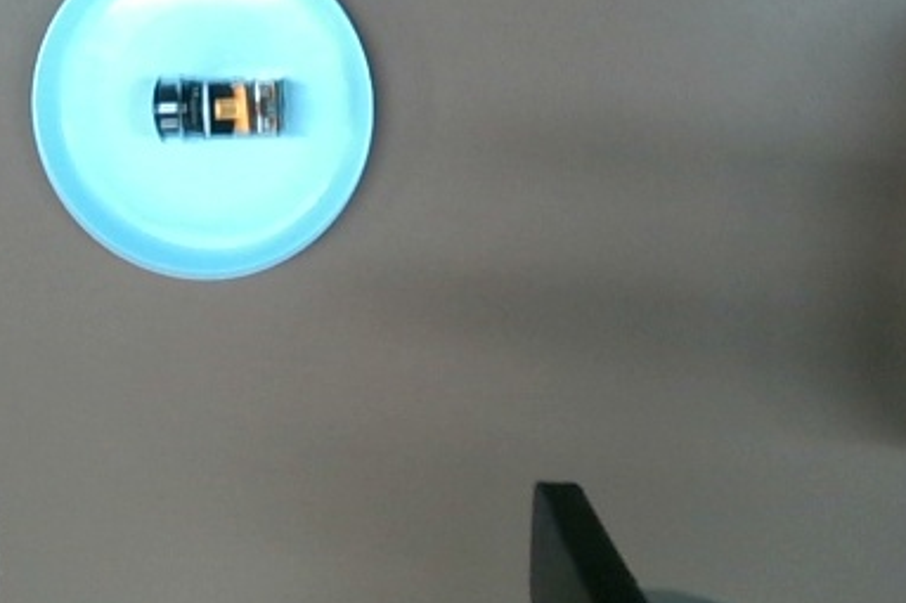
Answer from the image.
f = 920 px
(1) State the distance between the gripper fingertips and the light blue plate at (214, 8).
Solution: It's 37.3 centimetres.
